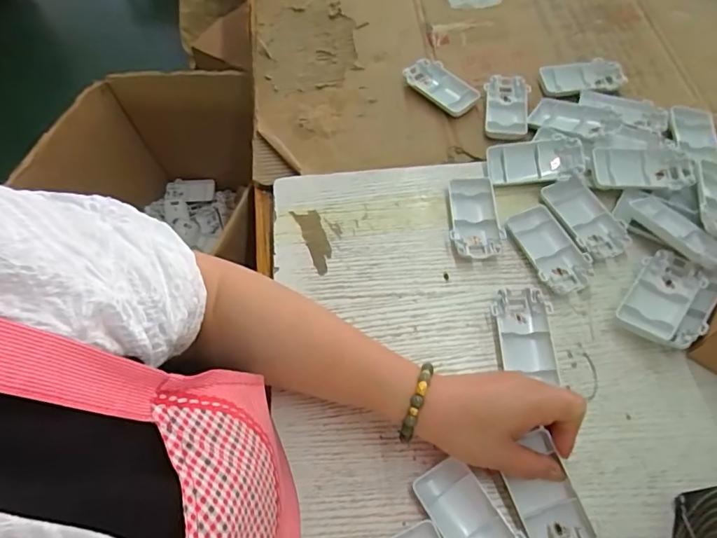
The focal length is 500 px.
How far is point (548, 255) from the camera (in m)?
0.470
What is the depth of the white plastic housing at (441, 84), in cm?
59.9
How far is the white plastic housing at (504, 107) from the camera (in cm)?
57.4
